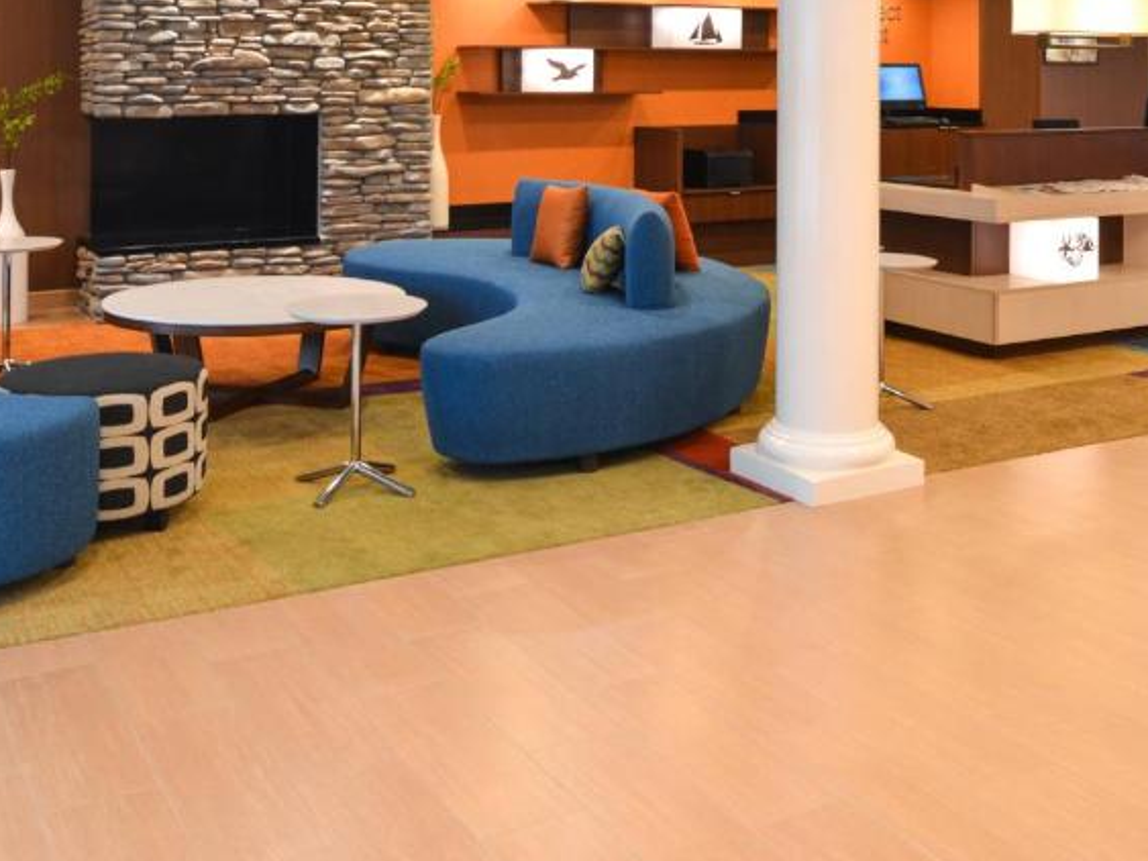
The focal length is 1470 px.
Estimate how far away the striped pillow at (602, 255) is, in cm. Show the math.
Edges: (611, 226), (605, 293)
Actual span ≈ 28.0 cm
Span in the image = √((611 - 605)² + (293 - 226)²) = 67 px
Depth = focal length · actual span / span in the image = 1470 · 28.0 / 67 = 614.3 cm
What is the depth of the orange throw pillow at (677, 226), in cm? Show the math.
Edges: (660, 191), (697, 272)
Actual span ≈ 39.8 cm
Span in the image = √((697 - 660)² + (272 - 191)²) = 89 px
Depth = focal length · actual span / span in the image = 1470 · 39.8 / 89 = 657.4 cm
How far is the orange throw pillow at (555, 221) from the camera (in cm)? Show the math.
Edges: (568, 184), (554, 267)
Actual span ≈ 40.1 cm
Span in the image = √((568 - 554)² + (267 - 184)²) = 84 px
Depth = focal length · actual span / span in the image = 1470 · 40.1 / 84 = 701.8 cm
